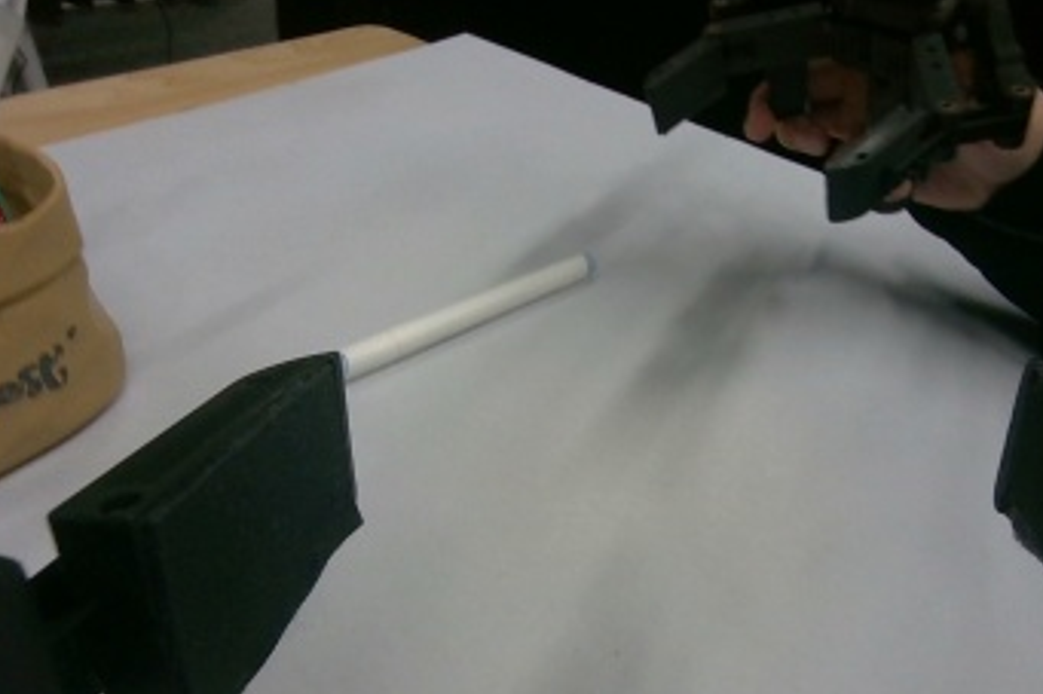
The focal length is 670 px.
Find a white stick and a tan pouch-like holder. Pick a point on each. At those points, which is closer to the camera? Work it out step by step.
White stick: at (411, 337), depth ≈ 26.7 cm
Tan pouch-like holder: at (41, 337), depth ≈ 18.3 cm
Depths: 18.3 < 26.7
Answer: tan pouch-like holder
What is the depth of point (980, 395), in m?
0.345
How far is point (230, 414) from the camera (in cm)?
7.2
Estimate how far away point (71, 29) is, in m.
1.777
